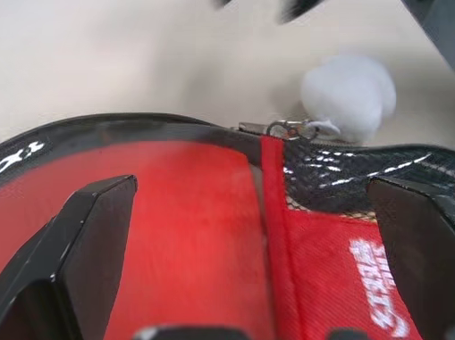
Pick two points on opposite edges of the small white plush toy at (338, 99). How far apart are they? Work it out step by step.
True size: about 5.7 cm
Opposite edges: (301, 99), (395, 99)
Apparent size = 395 - 301 = 94 px
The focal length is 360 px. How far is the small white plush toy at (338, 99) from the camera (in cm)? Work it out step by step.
Distance from the camera = focal length * true size / apparent size = 360 * 5.7 / 94 = 21.8 cm
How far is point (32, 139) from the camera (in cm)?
20.4
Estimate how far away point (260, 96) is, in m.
0.258
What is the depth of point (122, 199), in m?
0.092
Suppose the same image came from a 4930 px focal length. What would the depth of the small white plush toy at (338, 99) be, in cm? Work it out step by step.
Distance from the camera = focal length * true size / apparent size = 4930 * 5.7 / 94 = 298.9 cm
